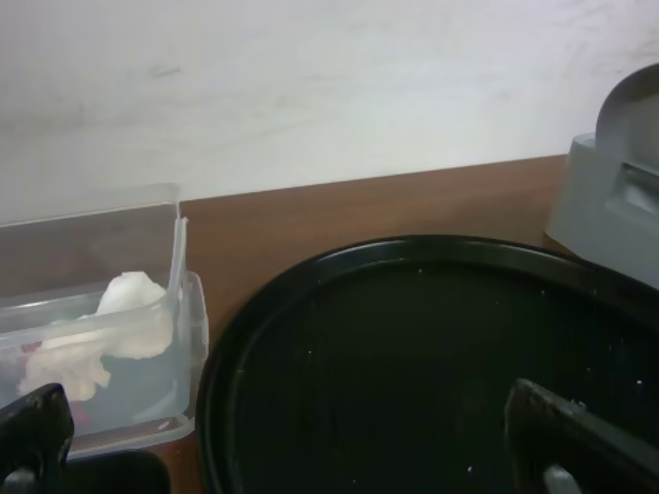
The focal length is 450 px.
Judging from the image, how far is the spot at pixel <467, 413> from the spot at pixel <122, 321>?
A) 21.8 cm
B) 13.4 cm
A

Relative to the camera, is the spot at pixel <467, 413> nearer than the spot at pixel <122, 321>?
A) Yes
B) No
B

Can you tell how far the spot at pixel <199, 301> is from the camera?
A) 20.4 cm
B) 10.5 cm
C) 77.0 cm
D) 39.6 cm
D

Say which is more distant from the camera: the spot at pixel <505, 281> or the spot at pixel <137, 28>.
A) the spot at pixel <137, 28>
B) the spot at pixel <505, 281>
A

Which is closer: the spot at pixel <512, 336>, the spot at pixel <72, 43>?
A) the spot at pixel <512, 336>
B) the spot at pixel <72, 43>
A

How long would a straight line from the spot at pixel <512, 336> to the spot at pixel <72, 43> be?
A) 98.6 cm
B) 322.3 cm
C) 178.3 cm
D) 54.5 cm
D

